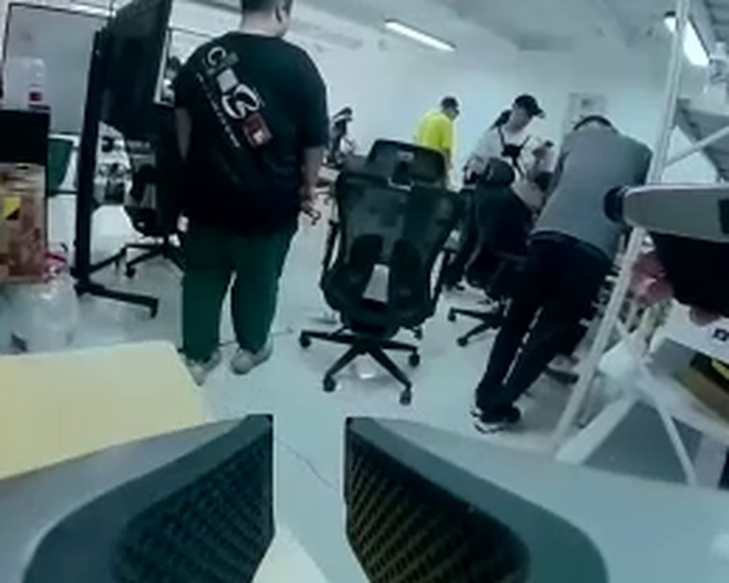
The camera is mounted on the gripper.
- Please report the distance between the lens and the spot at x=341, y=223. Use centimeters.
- That's 177.3 centimeters.
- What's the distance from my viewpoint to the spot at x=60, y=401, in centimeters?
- It's 51.1 centimeters away.
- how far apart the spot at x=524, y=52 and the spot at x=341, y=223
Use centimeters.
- Estimated: 438.7 centimeters.
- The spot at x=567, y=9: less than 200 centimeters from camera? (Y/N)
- N.
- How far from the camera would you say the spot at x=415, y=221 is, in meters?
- About 1.696 meters.
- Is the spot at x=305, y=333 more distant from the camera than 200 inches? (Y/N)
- N.
